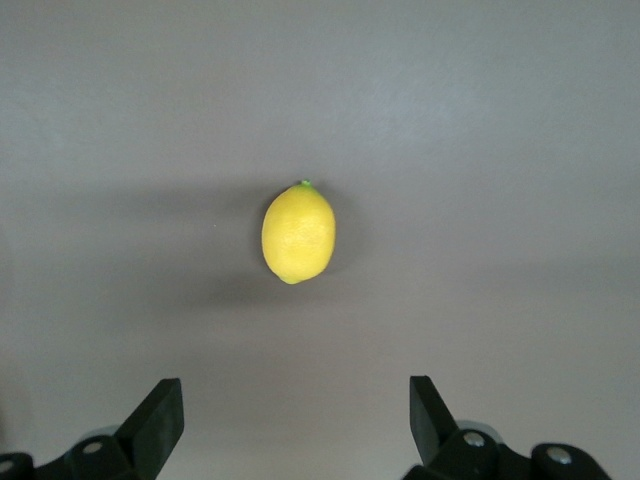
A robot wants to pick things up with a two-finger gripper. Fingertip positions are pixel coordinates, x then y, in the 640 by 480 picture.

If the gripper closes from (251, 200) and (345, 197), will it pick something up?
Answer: No

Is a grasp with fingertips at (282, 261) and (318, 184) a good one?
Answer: No

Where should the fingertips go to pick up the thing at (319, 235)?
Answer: [[253, 232], [345, 230]]

